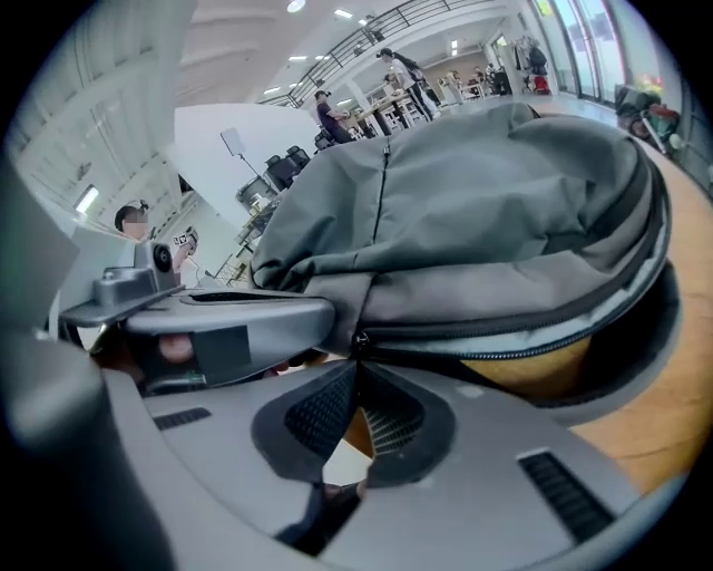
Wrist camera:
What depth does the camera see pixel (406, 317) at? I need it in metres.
Somewhere near 0.106 m.
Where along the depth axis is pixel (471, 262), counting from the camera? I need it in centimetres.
That's 9.5 cm.
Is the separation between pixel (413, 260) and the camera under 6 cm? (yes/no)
no
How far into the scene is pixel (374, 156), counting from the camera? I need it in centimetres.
That's 21.8 cm.
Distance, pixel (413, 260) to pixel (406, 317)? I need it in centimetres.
Around 3.9 cm.
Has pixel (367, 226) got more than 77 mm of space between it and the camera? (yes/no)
yes
